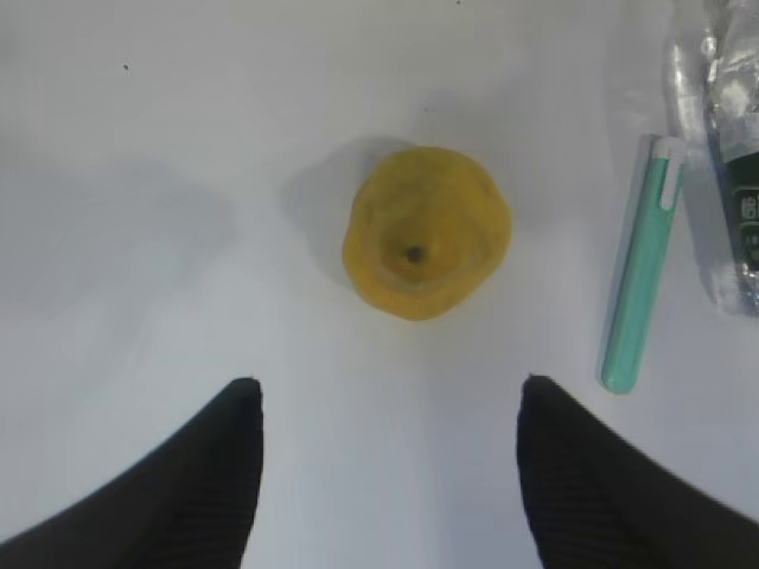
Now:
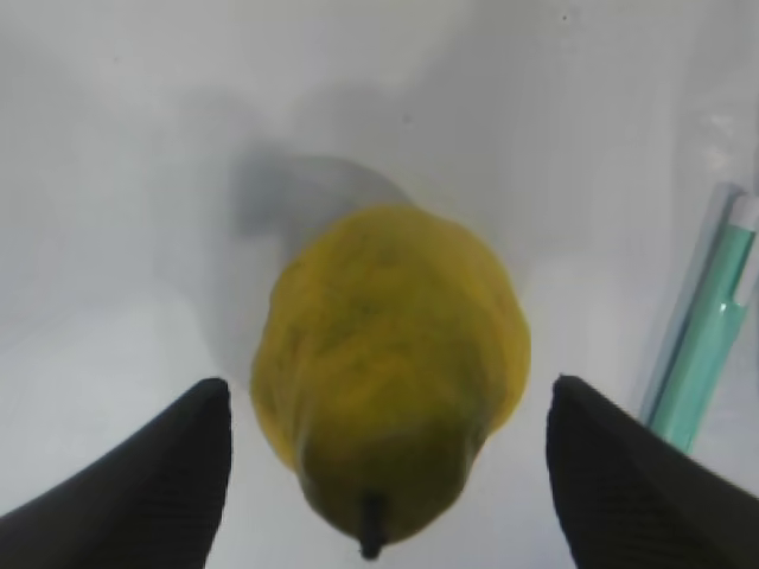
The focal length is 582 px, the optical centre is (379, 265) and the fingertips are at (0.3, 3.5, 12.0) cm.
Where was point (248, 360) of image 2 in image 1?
[339, 245]
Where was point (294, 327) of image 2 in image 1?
[366, 201]
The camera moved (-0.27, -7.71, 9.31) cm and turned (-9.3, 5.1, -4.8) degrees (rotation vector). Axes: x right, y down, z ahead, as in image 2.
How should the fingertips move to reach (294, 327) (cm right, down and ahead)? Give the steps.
In image 1: (366, 201)
Lens distortion: small
With the camera's turn undone = (366, 201) rotated by (9.3, -5.1, 4.8) degrees = (322, 99)
Shift in y = 99 - 327 = -228 px
Pixels from centre = 99 - 265 = -166 px
Depth = (focal length × move down - pixels from centre × move ahead) / shift = (582 × (-7.71) - (-166) × 9.31) / (-228) = (-4487.22 - (-1545.46)) / (-228) = -2941.76 / (-228) = 12.9 cm
Right of the camera = (x - centre x) × depth / focal length = (294 - 379) × 12.9 / 582 = -1.9 cm
Down from the camera = (y - centre y) × depth / focal length = (327 - 265) × 12.9 / 582 = 1.4 cm
From the fingertips = (right, down, depth) - fingertips = (-1.9, 1.4, 12.9) - (0.3, 3.5, 12.0) = (-2.2, -2.1, 0.9) cm
Between the fingers? no
